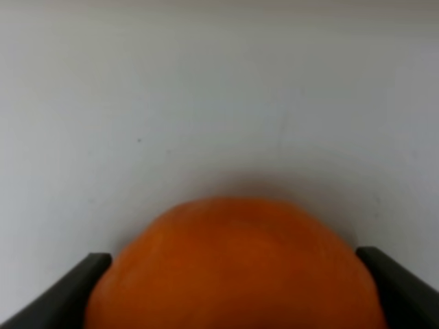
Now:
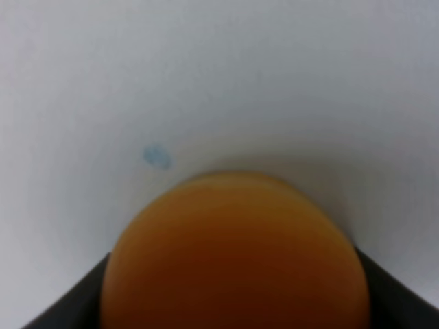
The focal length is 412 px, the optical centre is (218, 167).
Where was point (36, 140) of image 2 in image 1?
out of view
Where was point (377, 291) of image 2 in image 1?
on the gripper
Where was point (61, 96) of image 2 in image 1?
out of view
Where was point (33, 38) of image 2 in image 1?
out of view
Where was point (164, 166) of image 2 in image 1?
out of view
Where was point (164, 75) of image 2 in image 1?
out of view
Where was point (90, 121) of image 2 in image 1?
out of view
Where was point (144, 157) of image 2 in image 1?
out of view
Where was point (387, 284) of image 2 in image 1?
on the gripper
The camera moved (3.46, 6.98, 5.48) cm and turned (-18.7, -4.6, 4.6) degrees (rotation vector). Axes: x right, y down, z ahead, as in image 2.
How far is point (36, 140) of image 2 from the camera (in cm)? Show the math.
In image 1: out of view, so can't triangulate
Depth by eye ≈ 11.7 cm
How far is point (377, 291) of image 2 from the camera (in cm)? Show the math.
In image 1: it moves with the camera, so can't triangulate
Depth by eye ≈ 10.5 cm
